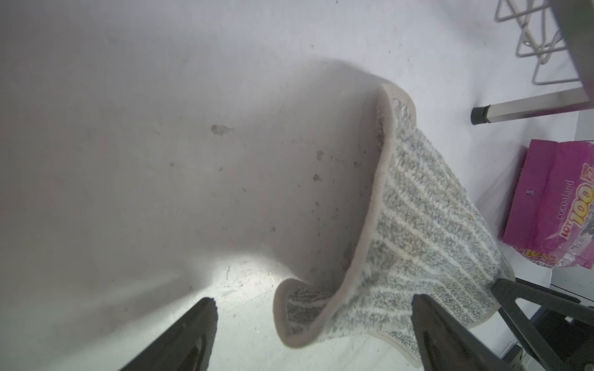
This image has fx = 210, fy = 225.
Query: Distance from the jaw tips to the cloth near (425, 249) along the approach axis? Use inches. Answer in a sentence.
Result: Counting only the direction the gripper points, the cloth near (425, 249) is ahead of the jaw tips by 1.2 inches.
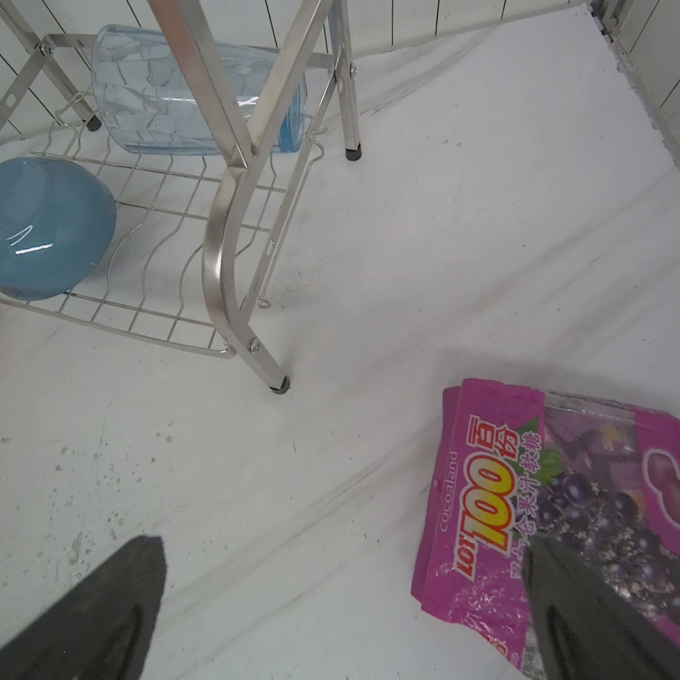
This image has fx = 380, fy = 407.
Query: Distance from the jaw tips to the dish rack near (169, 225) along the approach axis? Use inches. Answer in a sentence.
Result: Counting only the direction the gripper points, the dish rack near (169, 225) is ahead of the jaw tips by 12.7 inches.
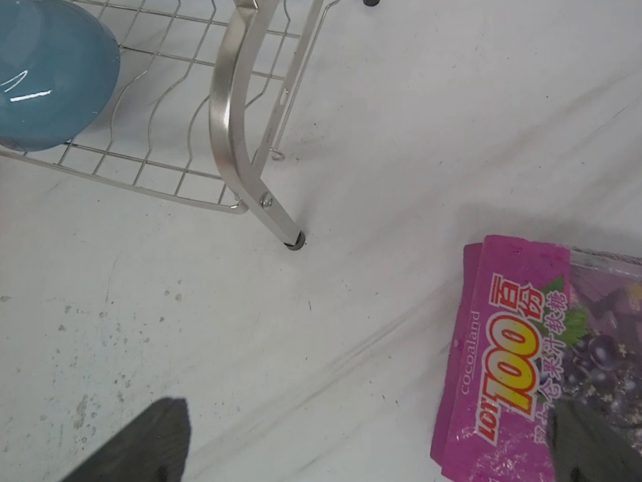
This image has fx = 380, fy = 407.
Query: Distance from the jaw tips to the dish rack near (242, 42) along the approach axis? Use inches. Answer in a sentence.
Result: Counting only the direction the gripper points, the dish rack near (242, 42) is ahead of the jaw tips by 4.5 inches.
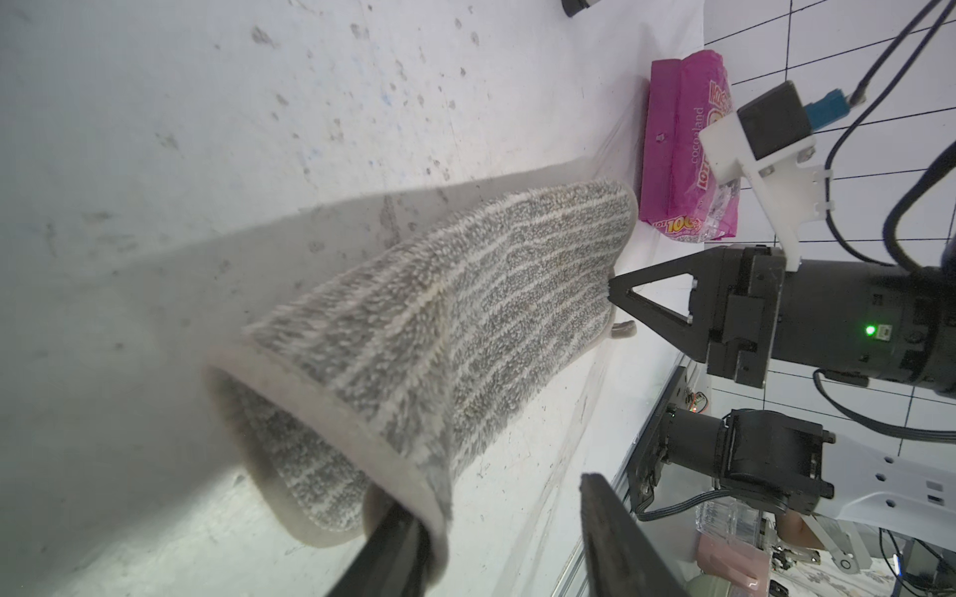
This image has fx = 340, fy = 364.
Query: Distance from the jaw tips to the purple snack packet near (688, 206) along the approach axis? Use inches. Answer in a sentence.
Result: Counting only the direction the gripper points, the purple snack packet near (688, 206) is ahead of the jaw tips by 9.1 inches.
